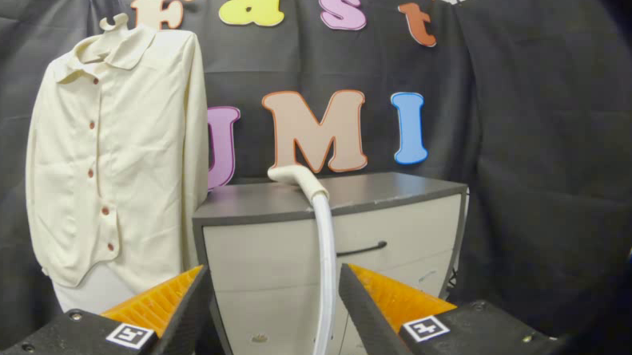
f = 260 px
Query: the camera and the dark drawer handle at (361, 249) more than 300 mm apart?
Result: yep
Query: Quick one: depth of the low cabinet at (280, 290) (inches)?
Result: ~16.1 in
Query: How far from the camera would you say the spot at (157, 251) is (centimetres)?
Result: ~36.0 cm
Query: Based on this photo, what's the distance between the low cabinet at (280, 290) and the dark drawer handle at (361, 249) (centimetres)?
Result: ~16.3 cm
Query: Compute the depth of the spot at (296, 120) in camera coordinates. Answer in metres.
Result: ~0.798 m
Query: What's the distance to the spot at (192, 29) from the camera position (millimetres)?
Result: ~660 mm
